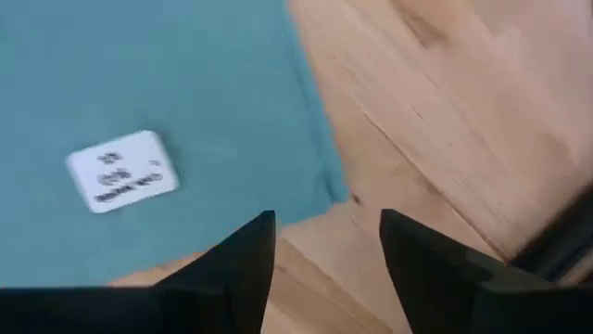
Only counting the approach direction, the white paper label at (122, 172) is forward of the fingertip plane by 6 cm.
Measured against the claw, the white paper label at (122, 172) lies left.
